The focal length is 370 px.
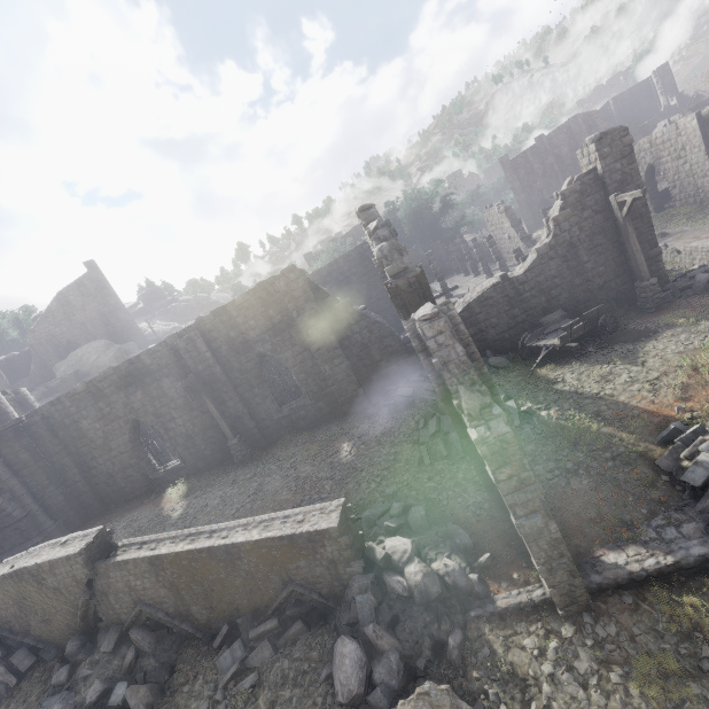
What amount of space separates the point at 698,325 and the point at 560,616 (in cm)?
1070

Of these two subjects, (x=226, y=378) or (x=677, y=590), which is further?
(x=226, y=378)

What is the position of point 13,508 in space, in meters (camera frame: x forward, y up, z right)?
(17.15, -7.10, -15.72)

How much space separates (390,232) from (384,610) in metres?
8.34

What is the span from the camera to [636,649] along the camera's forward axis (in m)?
5.89

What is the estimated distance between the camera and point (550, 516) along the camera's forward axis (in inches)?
241

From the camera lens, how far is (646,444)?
8.53 meters

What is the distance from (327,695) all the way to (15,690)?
886 centimetres

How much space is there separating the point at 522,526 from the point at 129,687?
923 centimetres

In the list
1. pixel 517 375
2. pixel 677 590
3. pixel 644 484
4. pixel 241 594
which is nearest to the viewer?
pixel 677 590

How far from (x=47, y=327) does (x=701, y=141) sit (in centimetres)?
6442

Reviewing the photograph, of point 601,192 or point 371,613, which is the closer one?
point 371,613

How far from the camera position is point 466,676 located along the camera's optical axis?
654 cm

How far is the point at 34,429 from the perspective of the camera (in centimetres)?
1873

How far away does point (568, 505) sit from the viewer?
817 cm

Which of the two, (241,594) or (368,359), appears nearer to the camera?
(241,594)

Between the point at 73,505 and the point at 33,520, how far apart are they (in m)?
1.71

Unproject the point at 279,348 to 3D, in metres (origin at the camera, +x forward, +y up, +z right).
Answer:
(17.33, 0.30, -3.53)

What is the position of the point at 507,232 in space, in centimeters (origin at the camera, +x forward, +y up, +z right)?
(2777, 932, 1168)

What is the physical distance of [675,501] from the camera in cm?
730

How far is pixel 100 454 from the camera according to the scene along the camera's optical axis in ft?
62.9

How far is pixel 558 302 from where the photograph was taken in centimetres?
1628

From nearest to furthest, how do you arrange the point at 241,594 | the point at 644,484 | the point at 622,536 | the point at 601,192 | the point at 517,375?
1. the point at 622,536
2. the point at 644,484
3. the point at 241,594
4. the point at 517,375
5. the point at 601,192
